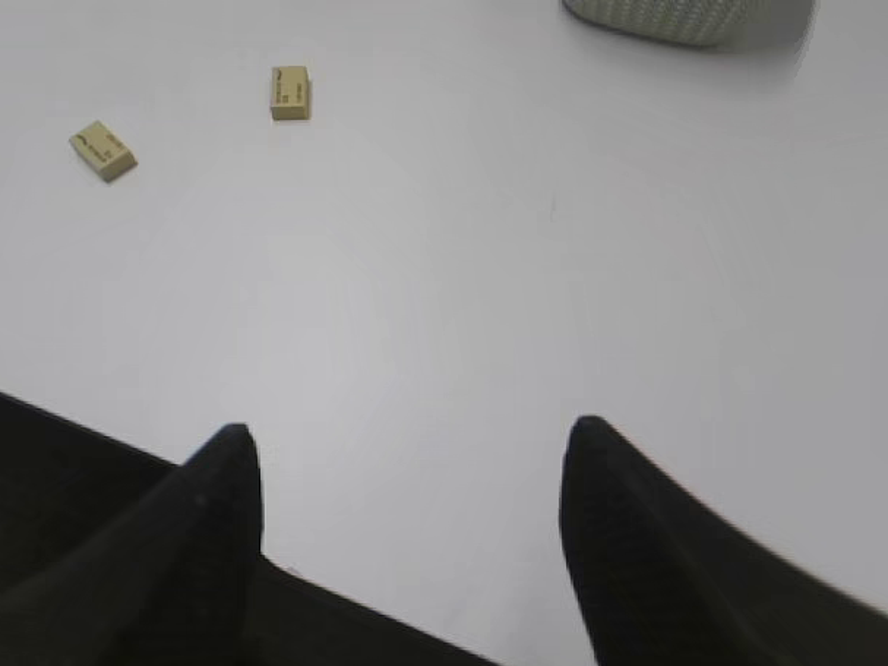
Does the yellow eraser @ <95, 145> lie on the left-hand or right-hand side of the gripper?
left
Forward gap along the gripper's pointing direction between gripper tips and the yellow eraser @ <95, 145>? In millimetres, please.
about 317 mm
